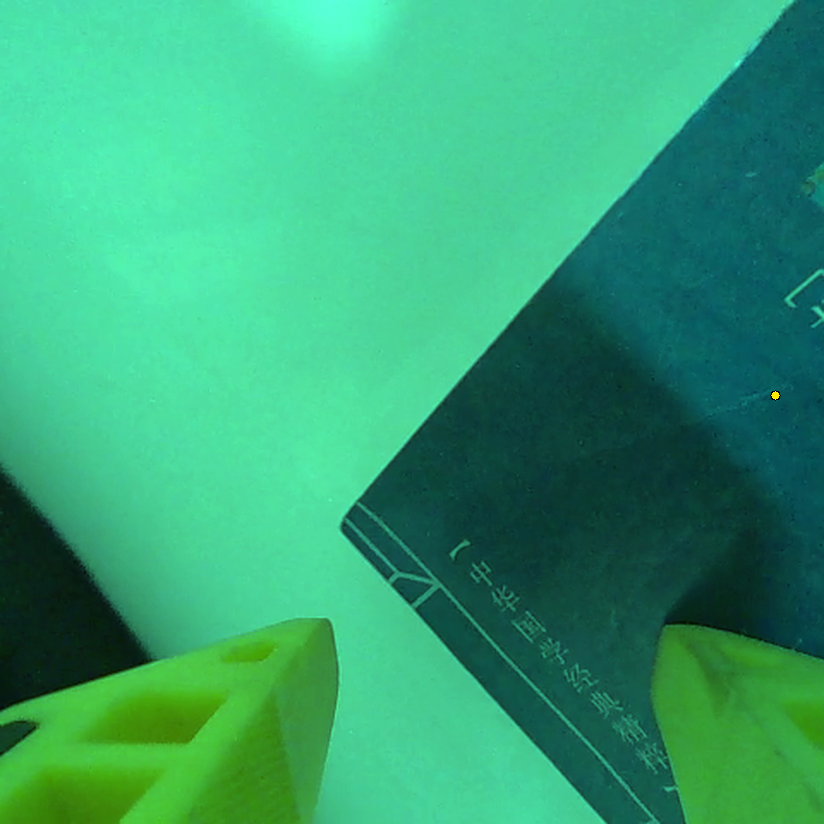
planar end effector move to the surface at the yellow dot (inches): 1.2 to the right; 1.6 up
